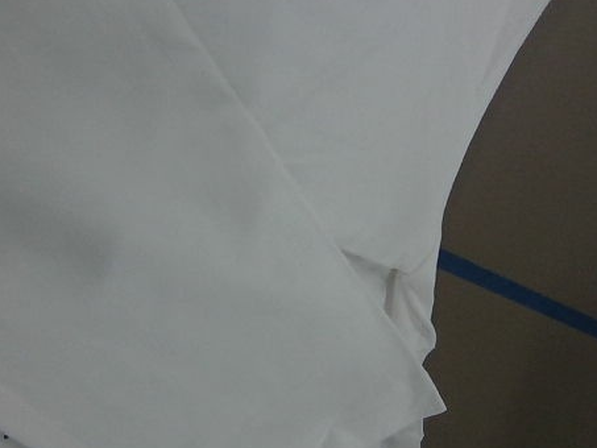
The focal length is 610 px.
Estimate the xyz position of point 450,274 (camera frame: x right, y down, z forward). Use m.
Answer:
(0.077, 0.026, 0.309)

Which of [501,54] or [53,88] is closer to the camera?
[53,88]

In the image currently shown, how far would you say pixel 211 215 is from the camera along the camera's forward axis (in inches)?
10.04

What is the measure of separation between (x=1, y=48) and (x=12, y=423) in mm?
135

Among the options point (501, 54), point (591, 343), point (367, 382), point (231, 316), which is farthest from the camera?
point (591, 343)

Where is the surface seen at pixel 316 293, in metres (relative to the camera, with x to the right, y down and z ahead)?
(0.008, 0.031, 0.274)

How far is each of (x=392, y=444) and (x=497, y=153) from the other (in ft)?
0.516

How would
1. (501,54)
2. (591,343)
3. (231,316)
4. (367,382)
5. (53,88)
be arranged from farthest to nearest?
(591,343), (501,54), (367,382), (231,316), (53,88)

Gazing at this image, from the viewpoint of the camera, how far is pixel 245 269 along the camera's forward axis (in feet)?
0.855

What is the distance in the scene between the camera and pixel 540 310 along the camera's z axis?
1.103 ft

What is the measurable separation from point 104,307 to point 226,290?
47mm

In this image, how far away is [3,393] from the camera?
22.8 centimetres

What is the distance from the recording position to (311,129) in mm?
272

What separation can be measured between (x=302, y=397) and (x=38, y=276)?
0.121 m

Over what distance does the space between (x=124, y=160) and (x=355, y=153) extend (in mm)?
102

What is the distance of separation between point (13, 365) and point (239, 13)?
0.530 feet

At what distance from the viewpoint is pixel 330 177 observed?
276 millimetres

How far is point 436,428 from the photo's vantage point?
31.1cm

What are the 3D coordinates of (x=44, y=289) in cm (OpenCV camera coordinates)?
(-9.3, 2.4, 23.2)

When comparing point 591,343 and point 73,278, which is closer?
point 73,278

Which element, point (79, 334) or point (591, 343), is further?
point (591, 343)

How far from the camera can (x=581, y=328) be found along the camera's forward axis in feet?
1.148

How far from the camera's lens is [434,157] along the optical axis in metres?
0.299
